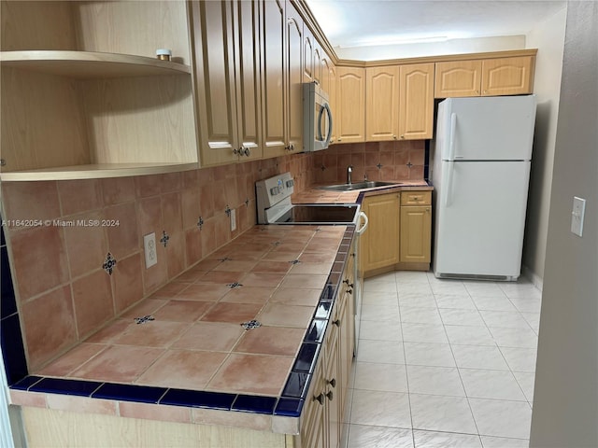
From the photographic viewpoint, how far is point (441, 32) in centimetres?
388

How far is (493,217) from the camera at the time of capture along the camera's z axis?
3670mm

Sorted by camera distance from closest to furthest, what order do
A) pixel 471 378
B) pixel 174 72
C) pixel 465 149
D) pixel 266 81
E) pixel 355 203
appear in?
pixel 174 72
pixel 266 81
pixel 471 378
pixel 355 203
pixel 465 149

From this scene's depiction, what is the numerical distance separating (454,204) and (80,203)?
3335 mm

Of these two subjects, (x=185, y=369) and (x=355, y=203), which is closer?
(x=185, y=369)

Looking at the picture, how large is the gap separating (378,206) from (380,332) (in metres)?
1.39

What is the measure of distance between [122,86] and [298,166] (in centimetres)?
263

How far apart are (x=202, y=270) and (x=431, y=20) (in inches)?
122

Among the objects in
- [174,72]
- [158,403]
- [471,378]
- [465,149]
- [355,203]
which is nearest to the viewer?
[158,403]

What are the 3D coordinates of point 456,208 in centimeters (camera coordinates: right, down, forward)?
(146, -14, 371)

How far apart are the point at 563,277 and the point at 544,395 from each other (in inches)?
18.8

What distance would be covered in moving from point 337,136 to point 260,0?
2562 mm

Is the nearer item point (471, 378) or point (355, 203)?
point (471, 378)

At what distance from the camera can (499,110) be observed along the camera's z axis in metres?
3.48

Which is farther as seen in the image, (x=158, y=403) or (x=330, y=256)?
(x=330, y=256)

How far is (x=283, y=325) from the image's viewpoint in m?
1.11

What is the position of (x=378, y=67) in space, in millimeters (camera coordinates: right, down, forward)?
(806, -1579, 4047)

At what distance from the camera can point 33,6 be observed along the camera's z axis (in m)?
0.90

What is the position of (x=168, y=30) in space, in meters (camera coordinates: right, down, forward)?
(-0.33, -0.49, 1.01)

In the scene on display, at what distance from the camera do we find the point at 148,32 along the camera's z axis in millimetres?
1020

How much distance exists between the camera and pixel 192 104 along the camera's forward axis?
3.45ft

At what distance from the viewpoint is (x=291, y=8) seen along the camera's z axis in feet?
6.77

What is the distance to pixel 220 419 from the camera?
2.58ft
